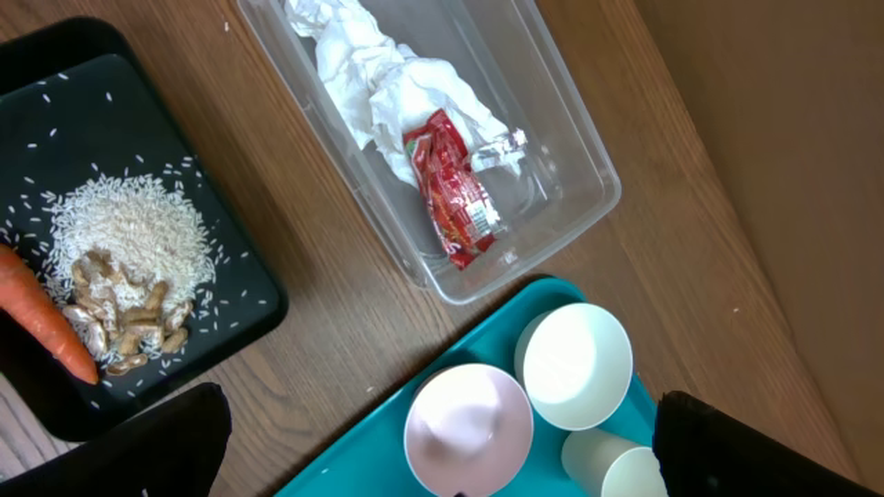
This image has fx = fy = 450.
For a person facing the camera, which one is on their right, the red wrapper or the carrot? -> The carrot.
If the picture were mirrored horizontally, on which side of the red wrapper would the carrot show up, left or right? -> Right.
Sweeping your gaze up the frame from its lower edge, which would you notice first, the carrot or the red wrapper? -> The carrot.
